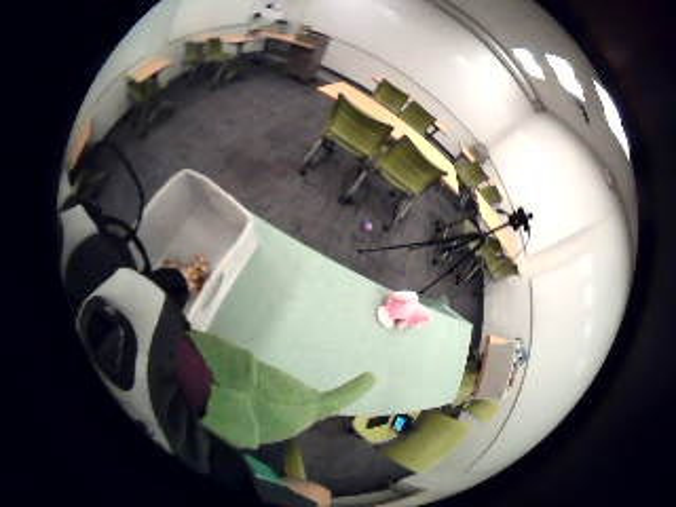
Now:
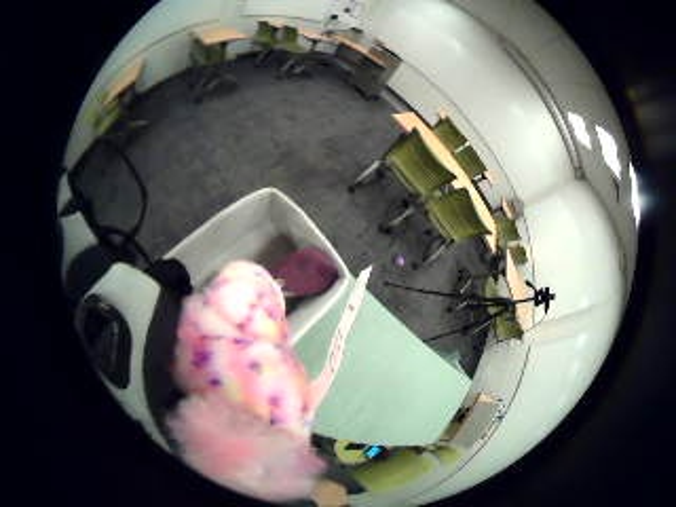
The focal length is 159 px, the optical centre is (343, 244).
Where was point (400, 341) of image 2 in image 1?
[355, 290]
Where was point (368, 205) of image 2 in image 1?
[324, 183]
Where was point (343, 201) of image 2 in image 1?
[296, 185]
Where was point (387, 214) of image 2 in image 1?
[345, 185]
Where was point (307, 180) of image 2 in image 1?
[257, 175]
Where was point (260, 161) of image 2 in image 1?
[210, 171]
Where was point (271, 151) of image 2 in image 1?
[218, 158]
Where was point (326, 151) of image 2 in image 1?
[271, 143]
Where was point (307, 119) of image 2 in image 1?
[247, 119]
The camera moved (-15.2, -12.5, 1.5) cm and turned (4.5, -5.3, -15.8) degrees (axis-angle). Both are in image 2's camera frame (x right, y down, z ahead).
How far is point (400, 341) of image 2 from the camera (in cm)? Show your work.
Match in image 1: (355, 290)
Lens distortion: too large to triangulate
Depth ≈ 45.8 cm
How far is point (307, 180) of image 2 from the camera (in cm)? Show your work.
Match in image 1: (257, 175)
Lens distortion: too large to triangulate
Depth ≈ 143.3 cm
